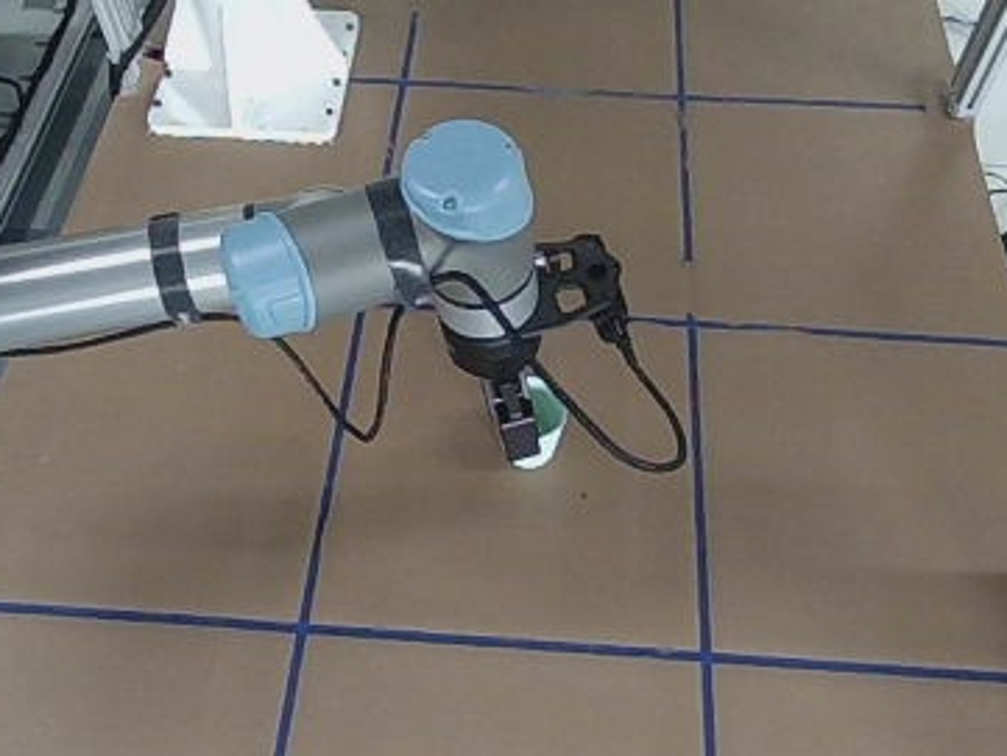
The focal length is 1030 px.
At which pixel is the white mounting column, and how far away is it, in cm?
(241, 51), 135.9 cm
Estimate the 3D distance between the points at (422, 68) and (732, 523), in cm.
80.3
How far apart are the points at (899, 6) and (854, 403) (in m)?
0.747
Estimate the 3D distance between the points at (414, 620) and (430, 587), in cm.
3.9
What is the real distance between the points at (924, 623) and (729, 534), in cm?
20.6
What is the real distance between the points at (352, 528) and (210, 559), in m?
0.148
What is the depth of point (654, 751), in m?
0.956
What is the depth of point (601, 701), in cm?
98.1
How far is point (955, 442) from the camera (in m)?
1.146
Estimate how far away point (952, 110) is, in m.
1.427
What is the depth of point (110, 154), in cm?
139.1
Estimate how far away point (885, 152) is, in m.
1.403
